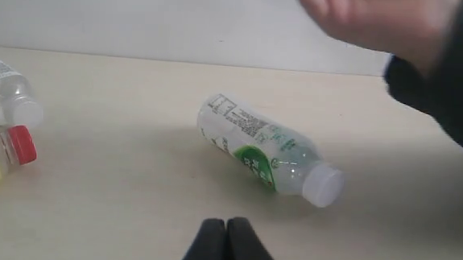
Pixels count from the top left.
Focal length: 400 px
Using pixel coordinates with the origin at the top-left corner, does the bottle at x=283, y=158 have a smaller x value than the black jacket at x=448, y=96?
1: no
2: yes
=> 2
To put the black jacket at x=448, y=96 at the image centre by sliding the object itself, should it move right or left?
1: right
2: left
=> 2
